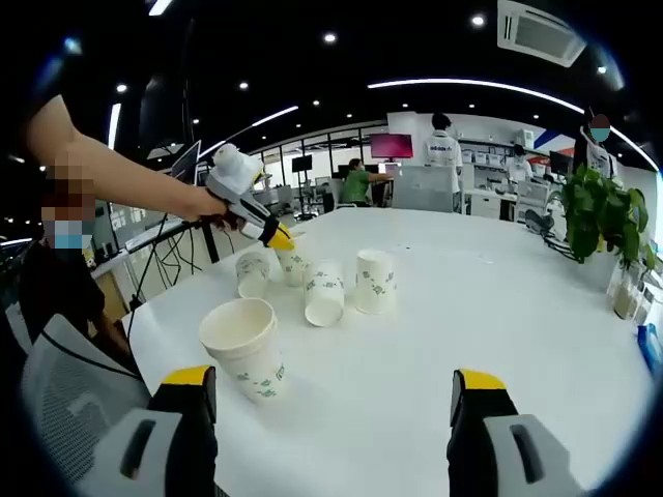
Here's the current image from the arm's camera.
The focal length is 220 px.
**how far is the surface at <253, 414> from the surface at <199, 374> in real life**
0.14 metres

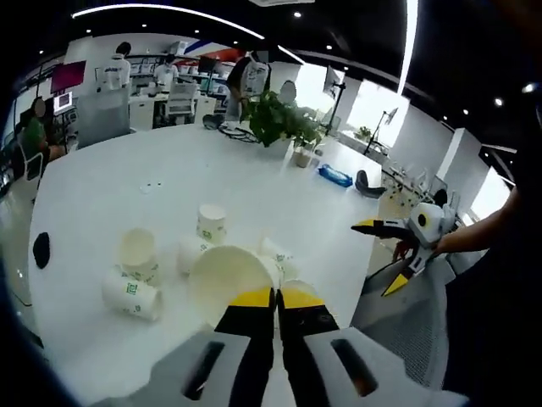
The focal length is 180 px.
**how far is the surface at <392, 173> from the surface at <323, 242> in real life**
4.78 metres

